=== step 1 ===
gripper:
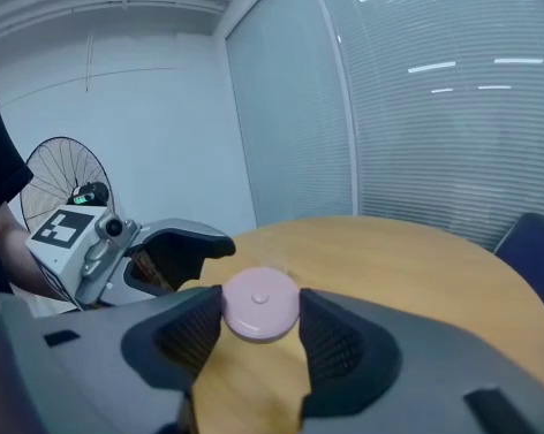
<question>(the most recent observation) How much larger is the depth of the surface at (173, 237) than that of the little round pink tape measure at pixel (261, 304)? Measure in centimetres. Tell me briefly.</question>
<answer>6.8 cm farther.</answer>
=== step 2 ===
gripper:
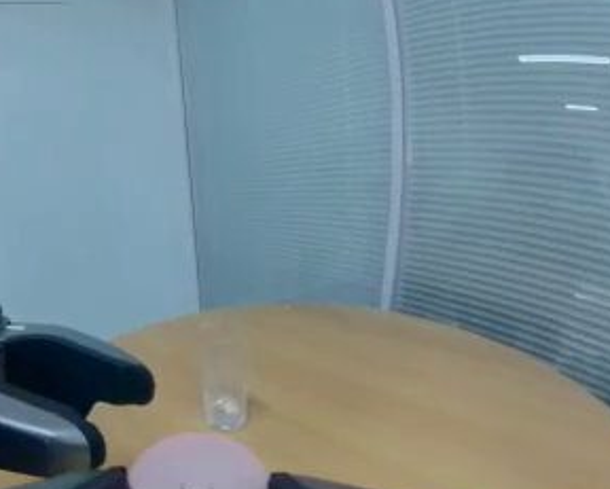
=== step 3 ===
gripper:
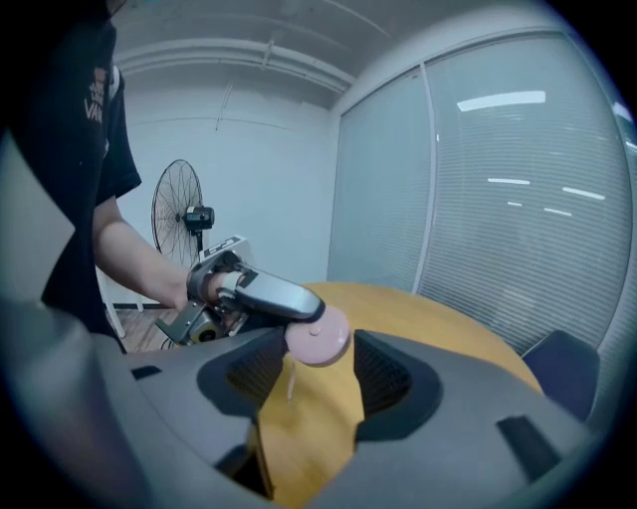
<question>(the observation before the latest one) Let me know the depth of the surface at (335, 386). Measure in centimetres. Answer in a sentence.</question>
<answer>It's 45.9 cm away.</answer>
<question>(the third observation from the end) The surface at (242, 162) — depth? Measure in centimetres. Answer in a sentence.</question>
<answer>I'd say 162.6 cm.</answer>
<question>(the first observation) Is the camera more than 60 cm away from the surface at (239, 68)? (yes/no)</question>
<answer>Yes</answer>
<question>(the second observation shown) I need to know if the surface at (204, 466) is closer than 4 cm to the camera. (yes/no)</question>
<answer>No</answer>
